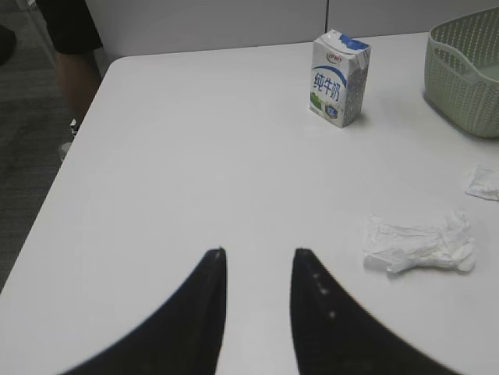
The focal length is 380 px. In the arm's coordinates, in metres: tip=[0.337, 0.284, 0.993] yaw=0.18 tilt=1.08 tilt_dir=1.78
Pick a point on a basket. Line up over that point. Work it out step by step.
Basket: pixel (461, 68)
Spot straight below the gripper: below the image
Gap right in the image ~ 0.238 m
Gap up in the image ~ 0.347 m
Image right, in the arm's axes = (cos(yaw), sin(yaw)) = (cos(0.18), sin(0.18)) = (0.984, 0.179)
Image up, in the arm's axes = (-sin(yaw), cos(yaw)) = (-0.179, 0.984)
Move = gap right * image right + gap up * image up = 0.238 * (0.984, 0.179) + 0.347 * (-0.179, 0.984) = (0.172, 0.384) m
Goal = tip + move = (0.337, 0.284) + (0.172, 0.384) = (0.509, 0.668) m
Distance to move = sqrt(0.172**2 + 0.384**2) = 0.421 m
Lined up to begin with (within 0.02 m)? 0.421 >= 0.02, so no
